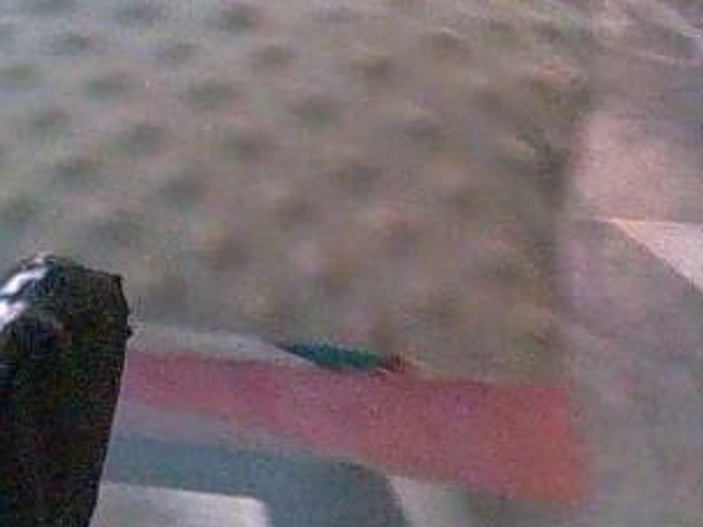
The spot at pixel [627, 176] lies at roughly 74.0 cm from the camera.
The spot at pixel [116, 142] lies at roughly 21.9 cm from the camera.
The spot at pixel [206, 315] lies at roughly 20.7 cm from the camera.
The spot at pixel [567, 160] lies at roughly 21.6 cm from the camera.
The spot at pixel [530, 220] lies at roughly 20.7 cm from the camera.
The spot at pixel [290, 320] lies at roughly 20.5 cm from the camera.
